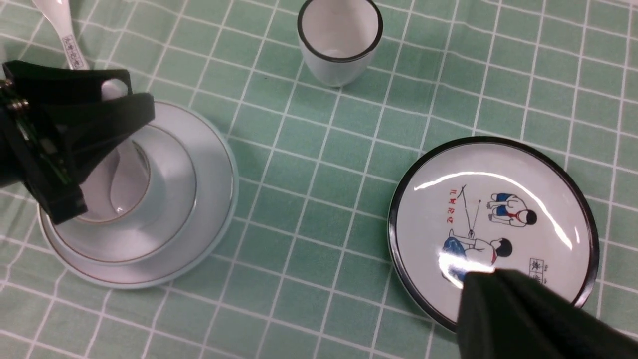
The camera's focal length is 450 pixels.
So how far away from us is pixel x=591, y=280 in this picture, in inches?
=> Around 16.0 inches.
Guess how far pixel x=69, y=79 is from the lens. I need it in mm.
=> Around 302 millimeters.
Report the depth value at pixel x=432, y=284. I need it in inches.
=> Around 16.3 inches.
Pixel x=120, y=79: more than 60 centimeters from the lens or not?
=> Nope.
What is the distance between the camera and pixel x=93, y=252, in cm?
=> Around 39.0 centimeters.
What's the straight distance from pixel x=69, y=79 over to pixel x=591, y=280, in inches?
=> Around 17.7 inches.
